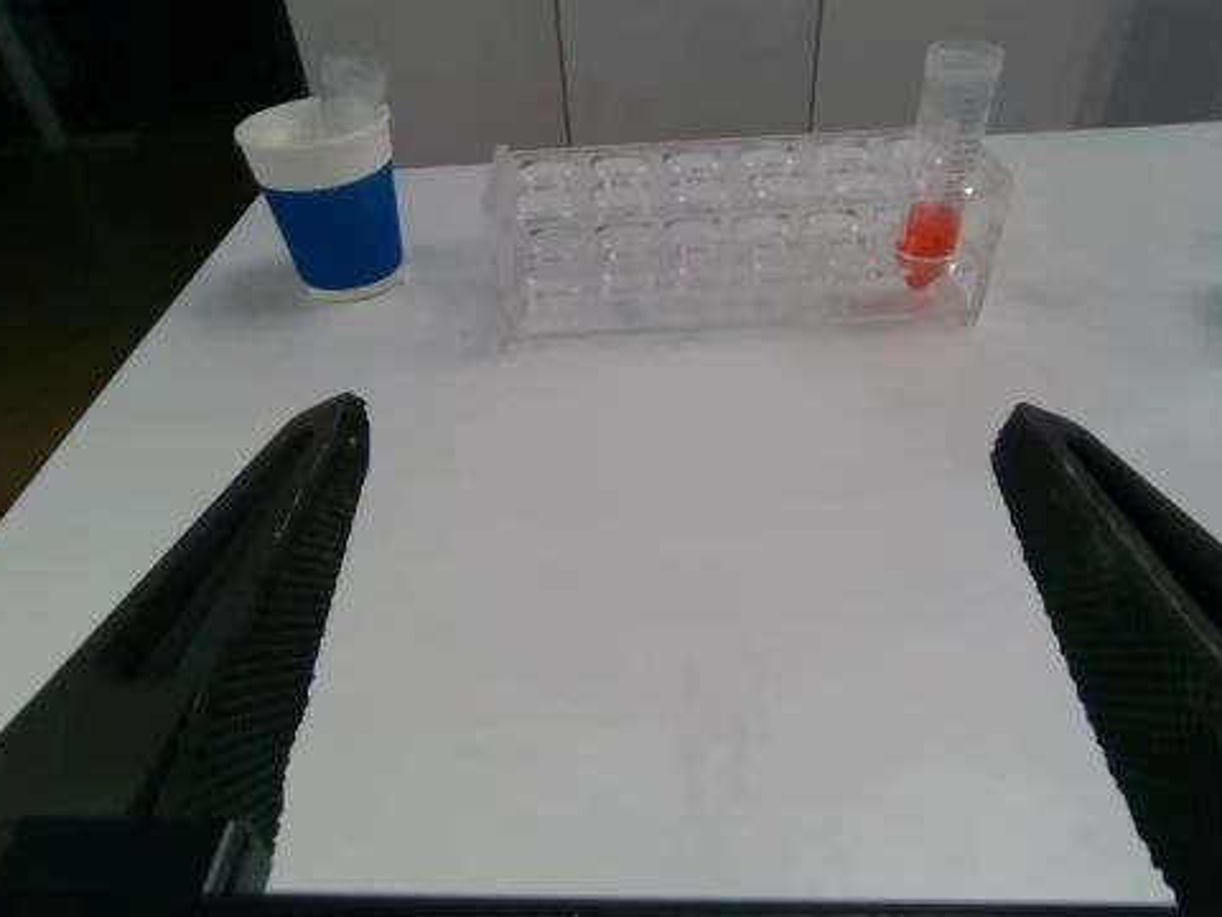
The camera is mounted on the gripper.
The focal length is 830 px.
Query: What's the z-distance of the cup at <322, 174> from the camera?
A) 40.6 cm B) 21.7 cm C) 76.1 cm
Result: A
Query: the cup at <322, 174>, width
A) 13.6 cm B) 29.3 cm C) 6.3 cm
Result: C
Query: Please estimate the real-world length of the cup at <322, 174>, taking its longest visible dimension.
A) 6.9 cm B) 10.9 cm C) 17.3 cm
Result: B
